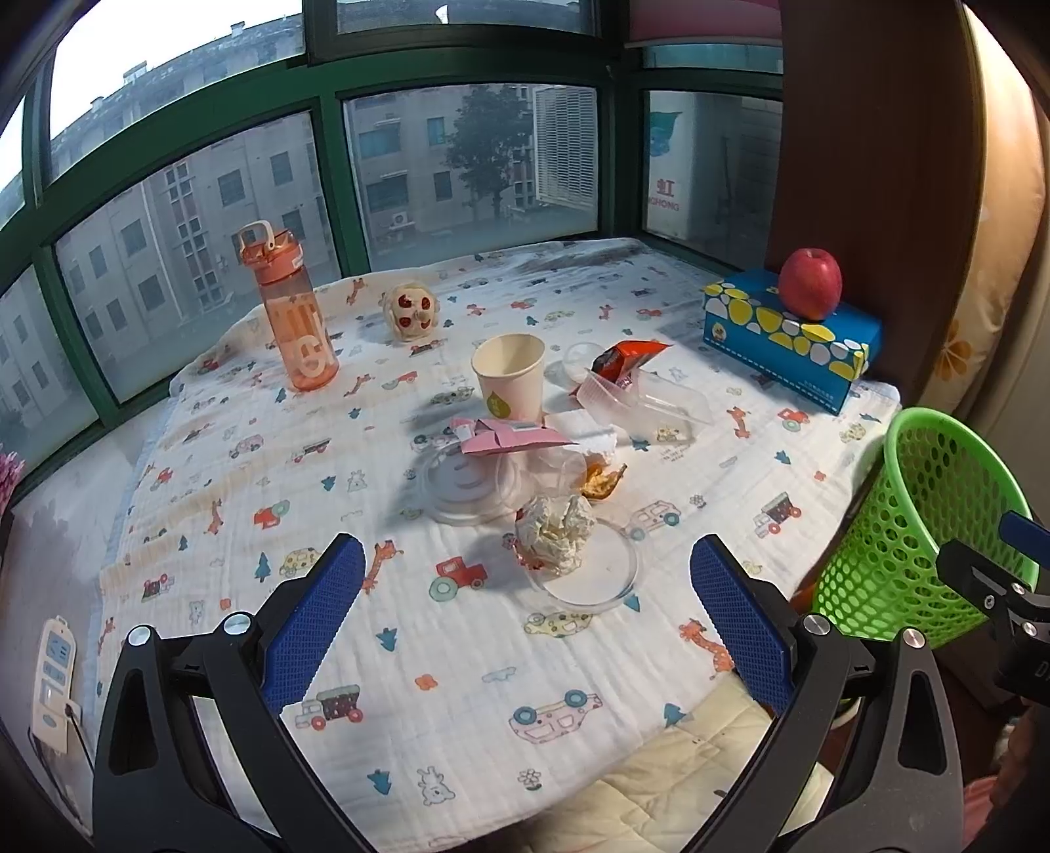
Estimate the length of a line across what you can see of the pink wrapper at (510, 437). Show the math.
Real span ≈ 7.9 cm
Edges: (461, 437), (564, 437)
Apparent span = 564 − 461 = 103 px
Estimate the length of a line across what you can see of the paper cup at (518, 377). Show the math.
Real span ≈ 6.1 cm
Edges: (476, 376), (543, 378)
Apparent span = √((543 − 476)² + (378 − 376)²) = 67 px
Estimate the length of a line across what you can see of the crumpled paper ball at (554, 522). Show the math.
Real span ≈ 5.4 cm
Edges: (538, 571), (564, 495)
Apparent span = √((564 − 538)² + (571 − 495)²) = 80 px
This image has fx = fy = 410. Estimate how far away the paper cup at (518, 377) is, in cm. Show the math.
Depth = focal length × real span ÷ apparent span = 410 × 6.1 ÷ 67 = 37.3 cm
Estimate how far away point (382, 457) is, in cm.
38.8
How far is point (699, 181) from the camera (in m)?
0.91
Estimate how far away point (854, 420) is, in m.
0.37
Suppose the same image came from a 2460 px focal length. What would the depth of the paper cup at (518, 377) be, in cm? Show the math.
Depth = focal length × real span ÷ apparent span = 2460 × 6.1 ÷ 67 = 224.0 cm
